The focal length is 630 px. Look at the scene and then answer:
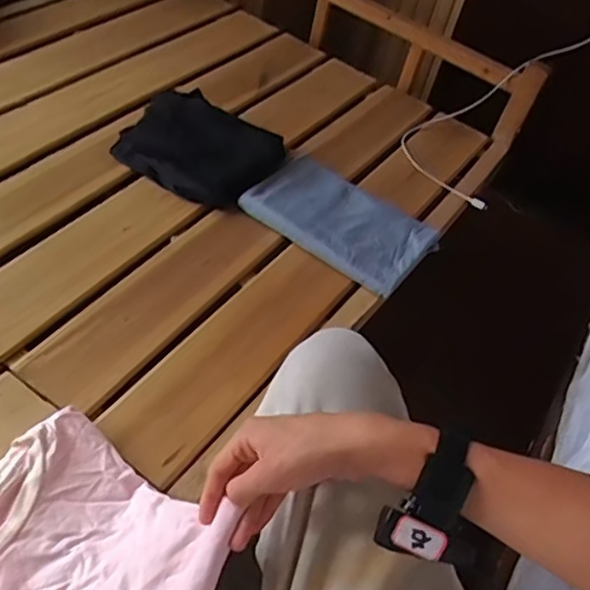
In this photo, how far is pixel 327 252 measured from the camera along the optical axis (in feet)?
3.21

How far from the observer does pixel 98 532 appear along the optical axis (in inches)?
25.54

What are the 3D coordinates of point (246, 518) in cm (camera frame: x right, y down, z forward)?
(-4.0, 18.6, 52.1)

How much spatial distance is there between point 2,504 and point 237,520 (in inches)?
11.53

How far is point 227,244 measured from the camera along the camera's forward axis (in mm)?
971

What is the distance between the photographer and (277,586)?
0.55 m

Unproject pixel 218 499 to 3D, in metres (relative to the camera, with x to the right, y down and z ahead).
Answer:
(-0.065, 0.173, 0.532)

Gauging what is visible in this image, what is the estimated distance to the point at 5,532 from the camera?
0.64 meters

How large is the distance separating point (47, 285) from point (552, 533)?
732mm

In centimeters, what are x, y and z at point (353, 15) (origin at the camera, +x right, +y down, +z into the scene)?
(14.3, -68.5, 153.9)

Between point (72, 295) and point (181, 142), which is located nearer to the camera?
point (72, 295)

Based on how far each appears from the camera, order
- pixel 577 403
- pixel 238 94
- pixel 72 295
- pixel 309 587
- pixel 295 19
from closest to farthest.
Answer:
pixel 309 587
pixel 72 295
pixel 577 403
pixel 238 94
pixel 295 19

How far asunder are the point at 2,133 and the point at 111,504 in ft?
2.43

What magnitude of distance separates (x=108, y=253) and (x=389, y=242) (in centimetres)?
44.5

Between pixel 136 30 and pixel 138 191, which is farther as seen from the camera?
pixel 136 30

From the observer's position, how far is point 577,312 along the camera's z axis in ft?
6.27

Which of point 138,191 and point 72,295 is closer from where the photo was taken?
point 72,295

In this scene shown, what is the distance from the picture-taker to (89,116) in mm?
1167

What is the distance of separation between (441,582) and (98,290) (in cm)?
60.8

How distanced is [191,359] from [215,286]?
0.490 feet

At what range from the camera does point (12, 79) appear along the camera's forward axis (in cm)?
129.1

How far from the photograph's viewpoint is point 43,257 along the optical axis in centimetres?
94.4

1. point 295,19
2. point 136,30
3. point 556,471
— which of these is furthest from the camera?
point 295,19
